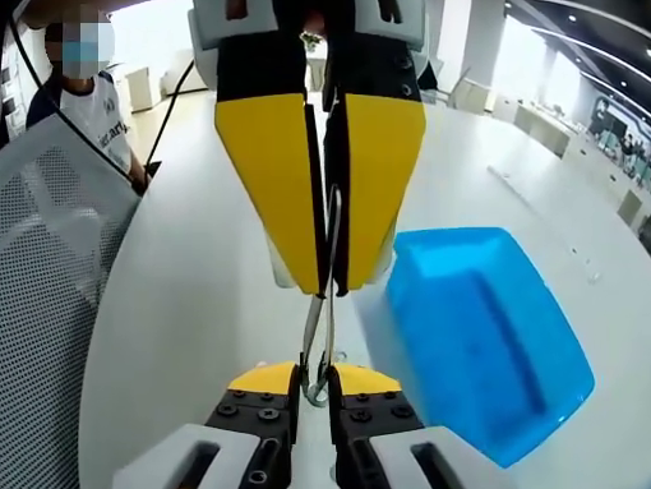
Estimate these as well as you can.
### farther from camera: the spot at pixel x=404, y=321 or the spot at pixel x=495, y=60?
the spot at pixel x=495, y=60

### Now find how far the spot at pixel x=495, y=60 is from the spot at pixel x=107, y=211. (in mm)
4777 mm

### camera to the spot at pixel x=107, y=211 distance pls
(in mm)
227 mm

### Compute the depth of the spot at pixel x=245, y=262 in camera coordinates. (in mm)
224 mm

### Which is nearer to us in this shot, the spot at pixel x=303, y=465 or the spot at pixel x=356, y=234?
the spot at pixel x=356, y=234

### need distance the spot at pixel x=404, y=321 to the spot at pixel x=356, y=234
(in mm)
144 mm

